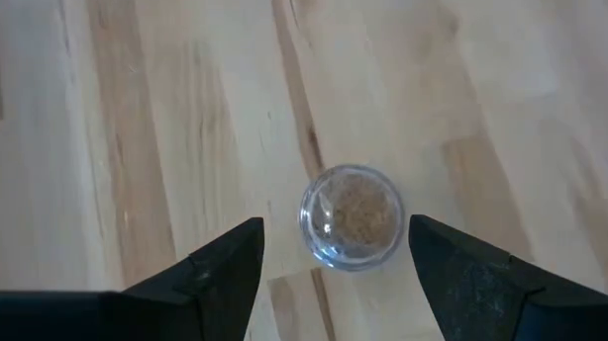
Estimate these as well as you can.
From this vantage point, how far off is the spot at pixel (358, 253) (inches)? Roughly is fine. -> 6 in
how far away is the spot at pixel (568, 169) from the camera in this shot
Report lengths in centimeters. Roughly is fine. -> 16 cm
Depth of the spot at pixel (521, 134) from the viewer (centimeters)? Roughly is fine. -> 17 cm
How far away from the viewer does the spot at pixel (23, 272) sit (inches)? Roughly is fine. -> 7 in
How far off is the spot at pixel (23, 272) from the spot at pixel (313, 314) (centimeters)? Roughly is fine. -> 16 cm
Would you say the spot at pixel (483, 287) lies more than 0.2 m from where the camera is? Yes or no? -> no
